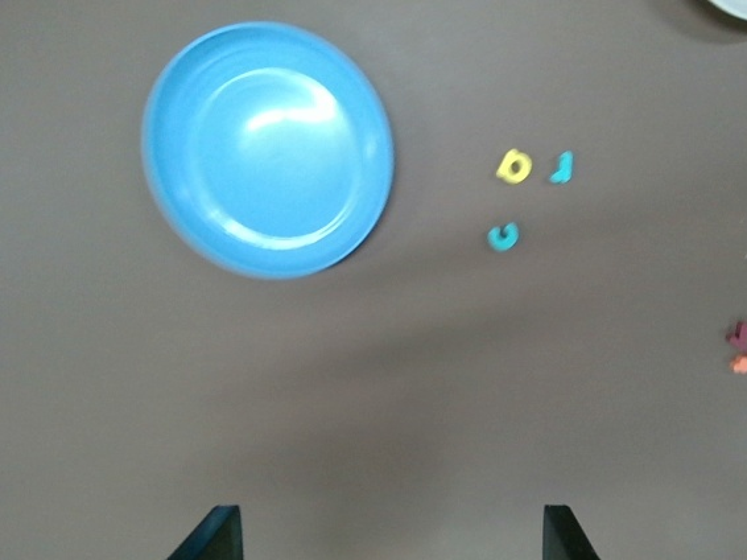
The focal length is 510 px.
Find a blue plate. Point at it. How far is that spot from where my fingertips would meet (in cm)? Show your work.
Where the fingertips would meet: at (394, 516), depth ≈ 16.4 cm
Blue plate: at (268, 141), depth ≈ 43.0 cm
Forward = object depth - fingertip depth = 43.0 - 16.4 = 26.6 cm
Right of the fingertips ≈ -12.3 cm
Down from the fingertips ≈ -21.5 cm
Total distance = √(forward² + right² + down²) = √(26.6² + (-12.3)² + (-21.5)²) = 36.3 cm
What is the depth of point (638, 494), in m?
0.571
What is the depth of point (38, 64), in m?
0.404
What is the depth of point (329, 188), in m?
0.443
